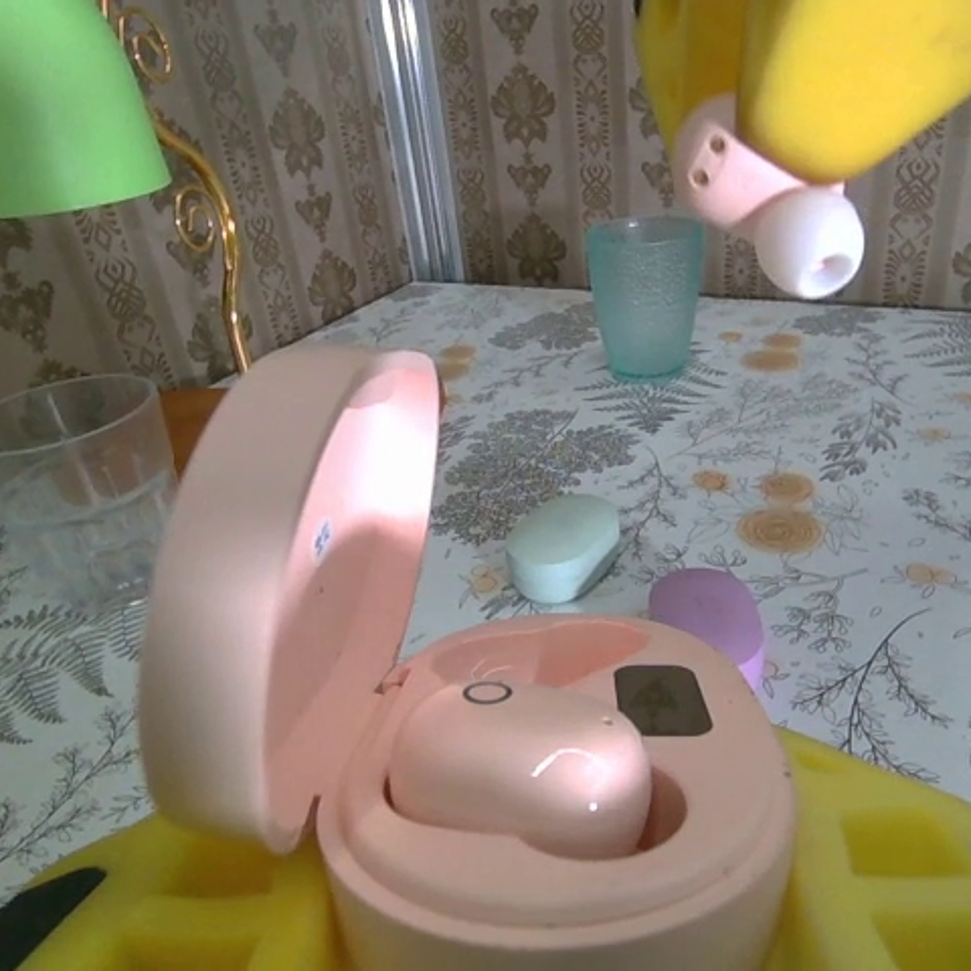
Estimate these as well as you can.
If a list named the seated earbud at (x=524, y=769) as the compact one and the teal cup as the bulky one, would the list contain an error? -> no
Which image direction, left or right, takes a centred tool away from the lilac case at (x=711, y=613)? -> left
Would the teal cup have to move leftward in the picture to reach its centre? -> yes
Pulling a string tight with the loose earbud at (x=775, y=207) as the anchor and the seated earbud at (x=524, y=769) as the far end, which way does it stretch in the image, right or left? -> left
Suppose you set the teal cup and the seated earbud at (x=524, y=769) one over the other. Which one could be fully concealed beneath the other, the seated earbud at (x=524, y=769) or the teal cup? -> the seated earbud
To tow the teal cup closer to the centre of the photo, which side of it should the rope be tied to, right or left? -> left
